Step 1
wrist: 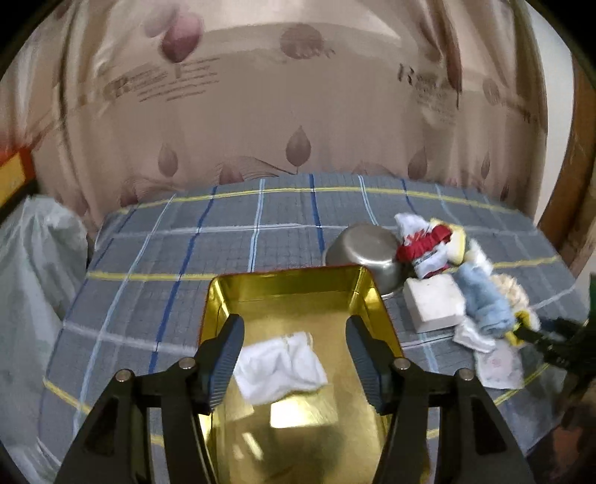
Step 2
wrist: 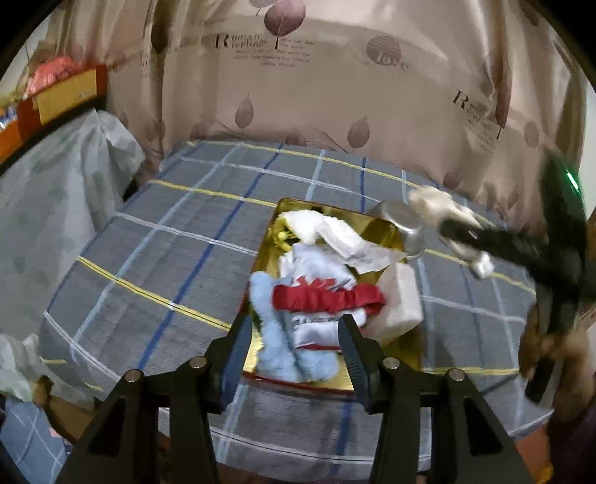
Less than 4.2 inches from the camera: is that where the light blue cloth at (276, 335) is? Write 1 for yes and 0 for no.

0

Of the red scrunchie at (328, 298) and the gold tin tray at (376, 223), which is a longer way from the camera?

gold tin tray

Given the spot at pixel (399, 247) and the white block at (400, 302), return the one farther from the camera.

spot at pixel (399, 247)

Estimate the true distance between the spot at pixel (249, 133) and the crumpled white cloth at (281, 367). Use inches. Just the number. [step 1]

16.5

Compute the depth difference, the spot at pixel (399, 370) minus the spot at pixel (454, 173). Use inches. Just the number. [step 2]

-16.1

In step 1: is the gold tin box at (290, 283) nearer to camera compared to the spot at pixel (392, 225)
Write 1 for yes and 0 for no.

1

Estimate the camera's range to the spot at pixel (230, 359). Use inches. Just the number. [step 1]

3.6

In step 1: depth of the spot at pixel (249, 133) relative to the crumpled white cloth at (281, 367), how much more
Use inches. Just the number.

9.1

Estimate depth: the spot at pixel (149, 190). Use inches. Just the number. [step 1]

18.0

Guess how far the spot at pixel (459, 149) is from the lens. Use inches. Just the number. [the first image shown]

16.4

